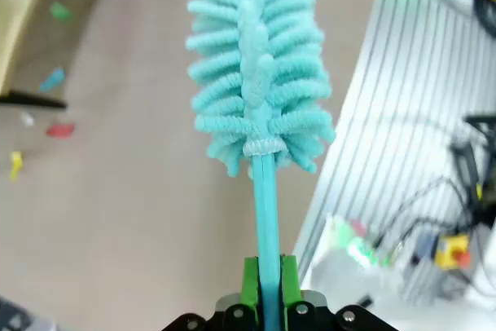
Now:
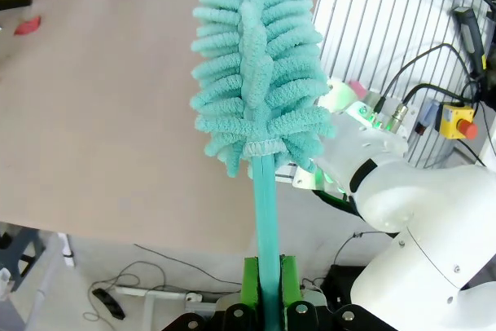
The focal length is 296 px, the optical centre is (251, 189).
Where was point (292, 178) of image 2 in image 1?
hidden
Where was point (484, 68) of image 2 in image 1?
[479, 196]
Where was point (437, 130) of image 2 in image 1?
[432, 259]
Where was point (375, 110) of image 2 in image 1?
[373, 246]
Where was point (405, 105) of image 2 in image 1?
[402, 240]
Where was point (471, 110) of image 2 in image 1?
[466, 236]
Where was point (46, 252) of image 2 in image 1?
[32, 327]
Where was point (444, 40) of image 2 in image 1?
[442, 176]
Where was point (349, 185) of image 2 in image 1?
hidden
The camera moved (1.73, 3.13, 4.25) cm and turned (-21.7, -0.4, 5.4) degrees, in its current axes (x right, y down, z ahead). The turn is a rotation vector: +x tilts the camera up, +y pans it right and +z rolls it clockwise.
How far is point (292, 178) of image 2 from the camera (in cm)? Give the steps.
Match in image 1: hidden, so can't triangulate
Estimated depth ≈ 63.0 cm
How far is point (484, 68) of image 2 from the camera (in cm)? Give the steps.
Match in image 1: (479, 196)
Lens distortion: too large to triangulate
Estimated depth ≈ 49.9 cm
